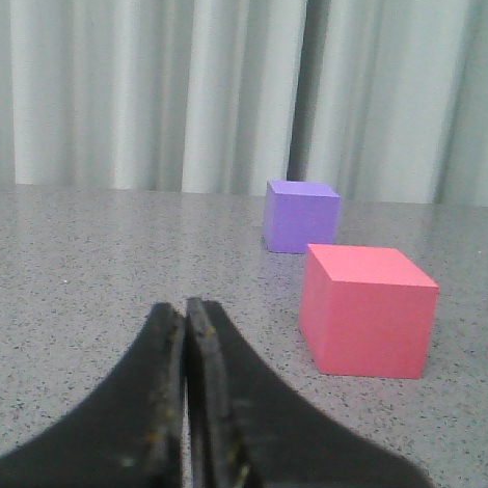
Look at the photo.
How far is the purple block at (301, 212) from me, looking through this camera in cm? ~48.7cm
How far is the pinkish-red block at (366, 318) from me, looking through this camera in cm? ~29.2cm
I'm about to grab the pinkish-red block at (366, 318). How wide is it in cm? ~8.2cm
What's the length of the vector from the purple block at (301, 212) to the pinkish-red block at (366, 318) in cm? ~20.5cm
